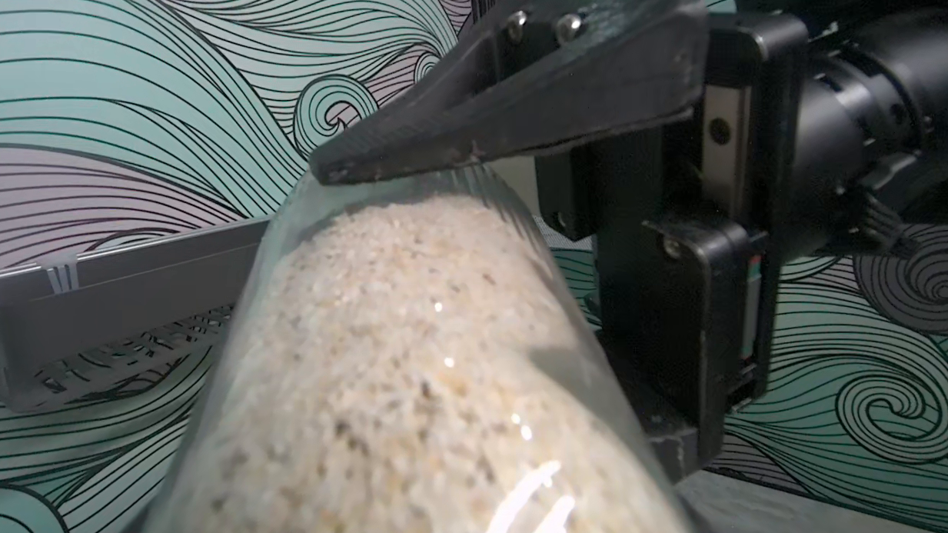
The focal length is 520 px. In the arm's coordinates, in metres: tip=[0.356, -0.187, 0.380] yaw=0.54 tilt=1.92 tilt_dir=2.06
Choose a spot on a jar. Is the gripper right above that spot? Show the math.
Jar: pixel (398, 424)
Spot straight below the gripper: (408, 508)
Offset right in the picture ~ 0.004 m
Offset up in the picture ~ -0.029 m, ignoring height (the point only appears above the landing spot because of the viewpoint)
Picture right, in the arm's axes = (cos(yaw), sin(yaw)) = (cos(0.54), sin(0.54)) = (0.858, 0.514)
Picture up, in the arm's axes = (-sin(yaw), cos(yaw)) = (-0.514, 0.858)
Move = offset right * picture right + offset up * picture up = 0.004 * (0.858, 0.514) + (-0.029) * (-0.514, 0.858) = (0.018, -0.023) m
Target = tip + move = (0.356, -0.187) + (0.018, -0.023) = (0.374, -0.210) m
Distance to move = sqrt(0.018**2 + (-0.023)**2) = 0.029 m
Lined up (within 0.02 m)? 0.029 >= 0.02, so no
